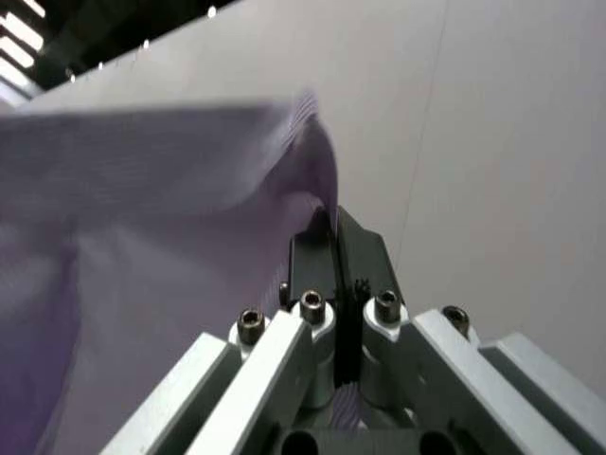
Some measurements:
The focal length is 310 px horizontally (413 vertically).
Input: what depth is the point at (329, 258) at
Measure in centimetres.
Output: roughly 11.3 cm
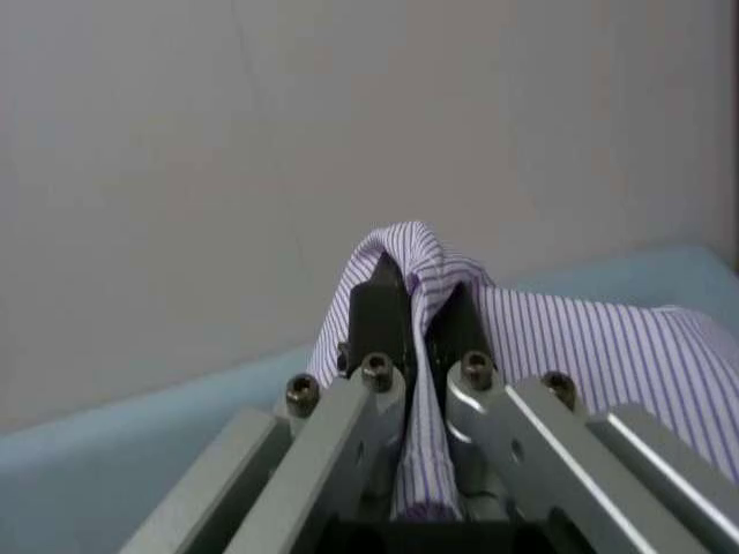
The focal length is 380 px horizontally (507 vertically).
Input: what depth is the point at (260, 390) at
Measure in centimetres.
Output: roughly 74.5 cm
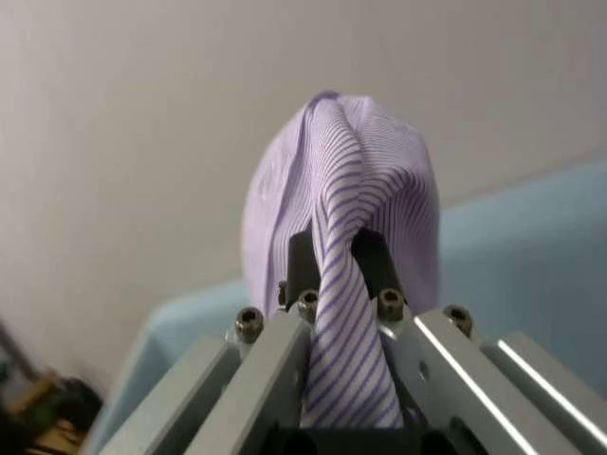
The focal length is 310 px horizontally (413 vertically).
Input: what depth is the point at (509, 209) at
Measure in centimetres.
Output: roughly 50.5 cm
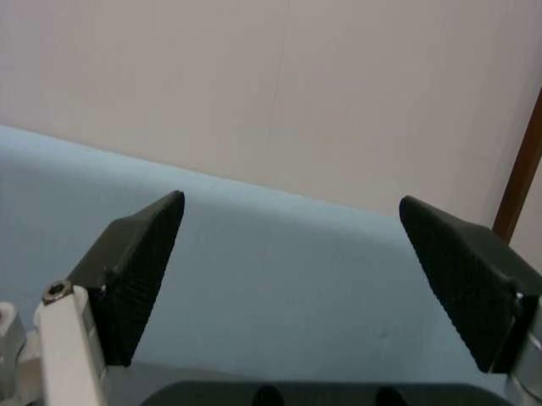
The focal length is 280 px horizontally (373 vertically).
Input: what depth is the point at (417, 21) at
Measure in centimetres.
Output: roughly 65.7 cm
